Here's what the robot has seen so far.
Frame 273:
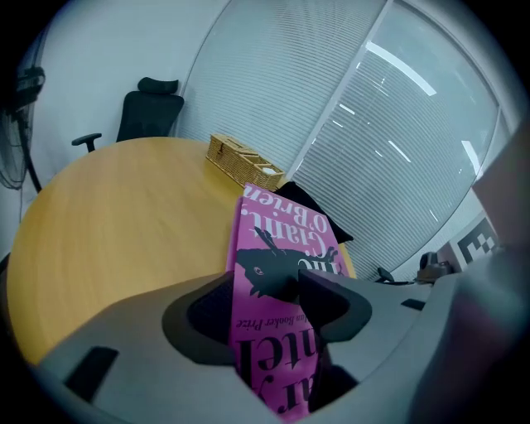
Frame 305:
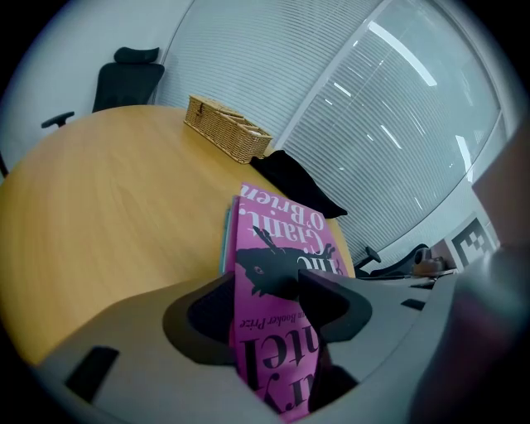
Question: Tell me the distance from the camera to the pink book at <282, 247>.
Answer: 109 millimetres or so.

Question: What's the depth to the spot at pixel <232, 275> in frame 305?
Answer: I'd estimate 78 millimetres.

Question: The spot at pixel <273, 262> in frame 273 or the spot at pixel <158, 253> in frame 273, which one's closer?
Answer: The spot at pixel <273, 262> in frame 273 is in front.

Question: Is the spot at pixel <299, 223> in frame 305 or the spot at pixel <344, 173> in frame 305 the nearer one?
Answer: That's the spot at pixel <299, 223> in frame 305.

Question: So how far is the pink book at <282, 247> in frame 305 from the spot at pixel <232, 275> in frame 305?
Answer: Around 49 millimetres, point to point.

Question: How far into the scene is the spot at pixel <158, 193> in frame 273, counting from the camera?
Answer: Looks like 225 millimetres.

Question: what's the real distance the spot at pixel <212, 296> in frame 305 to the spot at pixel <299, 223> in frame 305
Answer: 126 millimetres or so.

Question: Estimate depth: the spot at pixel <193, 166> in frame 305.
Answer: About 222 millimetres from the camera.

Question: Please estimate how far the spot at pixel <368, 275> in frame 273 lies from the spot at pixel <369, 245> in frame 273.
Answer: They're about 314 millimetres apart.

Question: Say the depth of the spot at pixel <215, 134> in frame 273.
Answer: 404 millimetres.

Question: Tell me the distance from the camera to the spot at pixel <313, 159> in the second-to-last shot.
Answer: Looks like 614 millimetres.

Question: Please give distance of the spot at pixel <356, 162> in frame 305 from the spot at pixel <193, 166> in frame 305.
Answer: ~704 millimetres

